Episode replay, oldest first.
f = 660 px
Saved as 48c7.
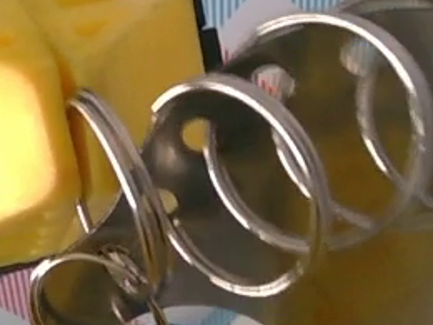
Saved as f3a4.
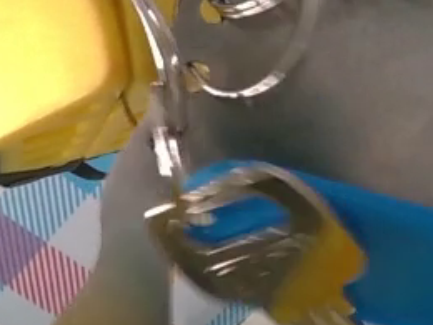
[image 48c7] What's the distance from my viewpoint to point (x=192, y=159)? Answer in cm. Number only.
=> 8.5
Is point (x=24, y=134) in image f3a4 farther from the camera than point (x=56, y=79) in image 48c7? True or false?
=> True
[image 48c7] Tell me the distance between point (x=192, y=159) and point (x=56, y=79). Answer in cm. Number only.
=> 2.3
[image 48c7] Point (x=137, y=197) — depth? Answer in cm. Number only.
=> 7.0
